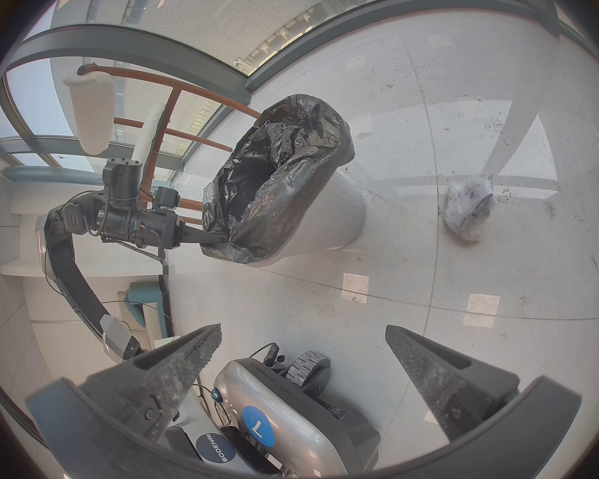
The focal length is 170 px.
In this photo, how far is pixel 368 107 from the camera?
0.381 m

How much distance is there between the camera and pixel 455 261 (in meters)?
0.256

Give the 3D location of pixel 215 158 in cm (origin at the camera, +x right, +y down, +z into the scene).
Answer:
(-56.9, -54.6, 103.9)

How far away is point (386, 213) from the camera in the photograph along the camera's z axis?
0.355 meters

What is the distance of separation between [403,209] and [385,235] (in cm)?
7.0

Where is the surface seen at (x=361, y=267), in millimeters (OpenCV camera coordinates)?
(146, 66, 389)

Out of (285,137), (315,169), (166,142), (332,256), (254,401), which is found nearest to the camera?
(315,169)

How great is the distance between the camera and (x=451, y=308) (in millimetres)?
251

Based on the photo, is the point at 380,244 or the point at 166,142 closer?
the point at 380,244

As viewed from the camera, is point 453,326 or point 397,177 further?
point 397,177

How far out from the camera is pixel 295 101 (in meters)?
0.192

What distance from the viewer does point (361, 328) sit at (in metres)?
0.375

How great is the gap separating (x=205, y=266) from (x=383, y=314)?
3.522ft

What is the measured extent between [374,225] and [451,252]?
0.173 metres

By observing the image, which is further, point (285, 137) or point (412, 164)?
point (412, 164)

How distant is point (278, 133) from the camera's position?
0.756 ft

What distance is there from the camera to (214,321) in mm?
956

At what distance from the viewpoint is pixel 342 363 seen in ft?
1.299

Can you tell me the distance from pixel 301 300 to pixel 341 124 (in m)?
0.461

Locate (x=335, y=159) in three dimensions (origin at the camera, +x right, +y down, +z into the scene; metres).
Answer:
(0.035, -0.079, 0.159)

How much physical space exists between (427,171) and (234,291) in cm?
85.0

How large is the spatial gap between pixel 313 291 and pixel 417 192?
0.362m

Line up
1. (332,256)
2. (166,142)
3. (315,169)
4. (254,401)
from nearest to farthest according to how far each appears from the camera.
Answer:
(315,169) < (254,401) < (332,256) < (166,142)
